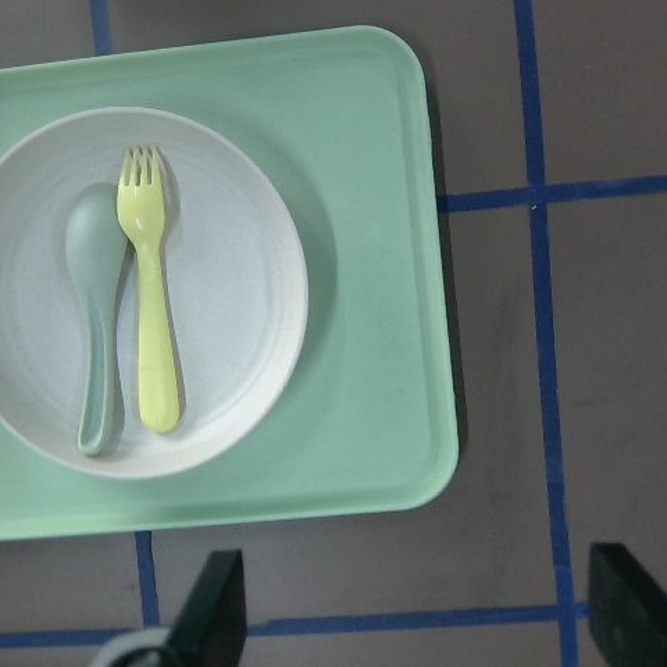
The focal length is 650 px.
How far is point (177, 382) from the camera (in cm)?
37.0
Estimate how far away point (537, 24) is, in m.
0.355
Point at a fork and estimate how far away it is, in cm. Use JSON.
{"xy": [138, 200], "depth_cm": 35.8}
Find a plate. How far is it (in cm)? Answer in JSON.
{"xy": [234, 256], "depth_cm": 36.7}
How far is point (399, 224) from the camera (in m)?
0.364
